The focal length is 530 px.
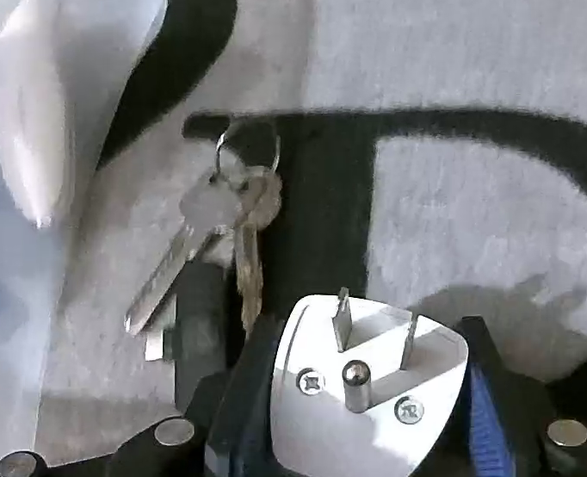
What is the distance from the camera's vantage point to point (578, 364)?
12.7 centimetres

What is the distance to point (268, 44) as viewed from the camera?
0.705ft

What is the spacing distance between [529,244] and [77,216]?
15.7 cm

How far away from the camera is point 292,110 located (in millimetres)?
193

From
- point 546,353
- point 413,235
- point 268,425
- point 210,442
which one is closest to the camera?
point 210,442

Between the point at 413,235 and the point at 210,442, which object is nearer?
the point at 210,442

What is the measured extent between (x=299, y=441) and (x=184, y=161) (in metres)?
0.121

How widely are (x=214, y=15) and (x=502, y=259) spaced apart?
0.565 ft

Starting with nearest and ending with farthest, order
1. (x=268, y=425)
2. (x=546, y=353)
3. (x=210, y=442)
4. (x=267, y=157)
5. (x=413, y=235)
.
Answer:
(x=210, y=442) < (x=268, y=425) < (x=546, y=353) < (x=413, y=235) < (x=267, y=157)

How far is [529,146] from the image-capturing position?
16.4cm

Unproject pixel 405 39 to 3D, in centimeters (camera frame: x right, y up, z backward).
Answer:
(4.4, 8.1, -20.1)

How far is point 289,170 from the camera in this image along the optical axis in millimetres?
180

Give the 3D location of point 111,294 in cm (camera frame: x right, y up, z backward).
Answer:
(-6.1, -1.9, -17.1)

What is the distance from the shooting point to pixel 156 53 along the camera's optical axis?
9.02 inches

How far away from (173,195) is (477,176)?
0.343 feet

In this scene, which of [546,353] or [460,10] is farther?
[460,10]

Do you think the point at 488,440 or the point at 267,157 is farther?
the point at 267,157

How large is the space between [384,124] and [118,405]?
129 mm

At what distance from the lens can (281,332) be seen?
11.3cm

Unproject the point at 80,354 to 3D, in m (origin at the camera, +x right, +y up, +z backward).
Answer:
(-0.070, -0.038, -0.162)

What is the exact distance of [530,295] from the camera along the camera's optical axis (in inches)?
5.52

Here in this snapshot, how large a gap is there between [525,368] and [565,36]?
140 mm

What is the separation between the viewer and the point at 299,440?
10.1cm
